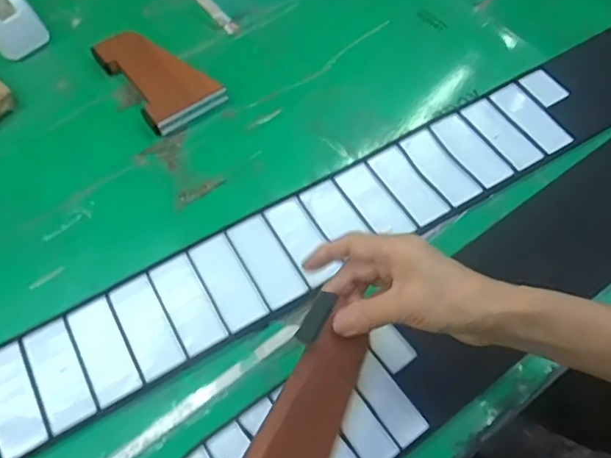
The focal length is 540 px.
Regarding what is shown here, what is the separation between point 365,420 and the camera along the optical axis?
0.40 meters

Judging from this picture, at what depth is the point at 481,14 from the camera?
0.60m

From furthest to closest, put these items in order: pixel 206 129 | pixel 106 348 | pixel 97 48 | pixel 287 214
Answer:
pixel 97 48
pixel 206 129
pixel 287 214
pixel 106 348

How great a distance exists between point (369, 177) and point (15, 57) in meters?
0.43

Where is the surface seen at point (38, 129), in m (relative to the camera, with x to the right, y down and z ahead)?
(-0.275, -0.102, 0.565)

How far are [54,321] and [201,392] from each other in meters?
0.14

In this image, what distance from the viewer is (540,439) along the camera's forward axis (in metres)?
0.52

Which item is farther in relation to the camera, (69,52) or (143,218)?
(69,52)

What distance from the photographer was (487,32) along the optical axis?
23.12 inches

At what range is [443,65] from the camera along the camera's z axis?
571 mm

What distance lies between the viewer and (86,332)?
1.458 feet

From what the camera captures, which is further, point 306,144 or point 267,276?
point 306,144

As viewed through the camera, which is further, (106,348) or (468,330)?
(106,348)

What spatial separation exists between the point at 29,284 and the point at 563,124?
52.1cm

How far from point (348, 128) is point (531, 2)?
0.884 feet

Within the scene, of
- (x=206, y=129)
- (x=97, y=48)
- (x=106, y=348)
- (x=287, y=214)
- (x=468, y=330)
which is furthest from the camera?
(x=97, y=48)

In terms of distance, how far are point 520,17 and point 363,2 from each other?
0.588 feet

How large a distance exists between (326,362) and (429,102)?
31.4cm

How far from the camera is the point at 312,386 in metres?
0.34

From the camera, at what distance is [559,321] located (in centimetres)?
32.1

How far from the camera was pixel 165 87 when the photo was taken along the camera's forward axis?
1.836 feet

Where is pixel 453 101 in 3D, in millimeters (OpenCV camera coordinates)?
(151, -130, 544)

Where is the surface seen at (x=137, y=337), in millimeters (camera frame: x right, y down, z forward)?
(-135, 88, 438)
